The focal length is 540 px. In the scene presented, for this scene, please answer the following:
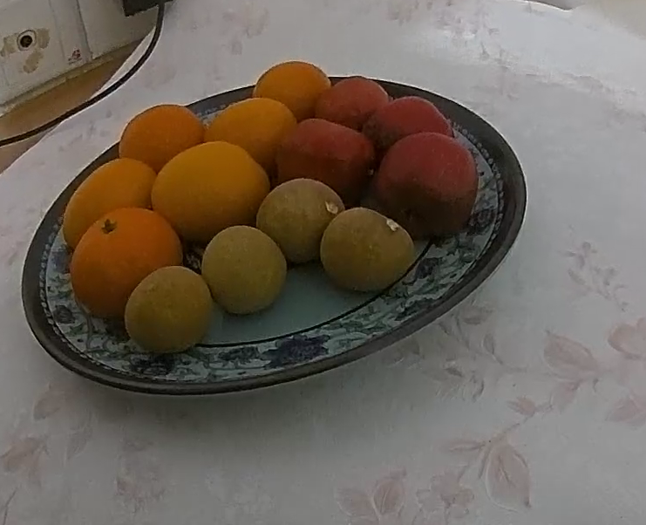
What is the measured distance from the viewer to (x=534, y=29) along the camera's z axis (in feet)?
1.057

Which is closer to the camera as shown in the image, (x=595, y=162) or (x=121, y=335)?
(x=121, y=335)

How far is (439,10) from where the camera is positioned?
0.334 meters

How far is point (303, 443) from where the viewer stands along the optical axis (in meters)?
0.126

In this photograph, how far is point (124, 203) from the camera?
169 mm

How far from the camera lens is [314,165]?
0.170 m

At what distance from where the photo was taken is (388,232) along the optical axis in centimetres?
14.4

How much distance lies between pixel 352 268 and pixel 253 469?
5.8 centimetres

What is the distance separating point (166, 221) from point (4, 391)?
0.079m

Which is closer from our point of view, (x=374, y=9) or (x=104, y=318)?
(x=104, y=318)

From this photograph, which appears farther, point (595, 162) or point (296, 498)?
point (595, 162)

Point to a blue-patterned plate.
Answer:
[283, 357]

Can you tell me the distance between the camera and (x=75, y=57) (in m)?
0.398

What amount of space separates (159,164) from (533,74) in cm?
21.2

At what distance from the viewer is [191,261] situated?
17.0 centimetres

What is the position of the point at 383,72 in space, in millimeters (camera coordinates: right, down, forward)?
(30, -109, 292)

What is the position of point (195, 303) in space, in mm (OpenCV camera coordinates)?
(-33, 9, 137)

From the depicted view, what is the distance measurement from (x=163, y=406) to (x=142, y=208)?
60 mm
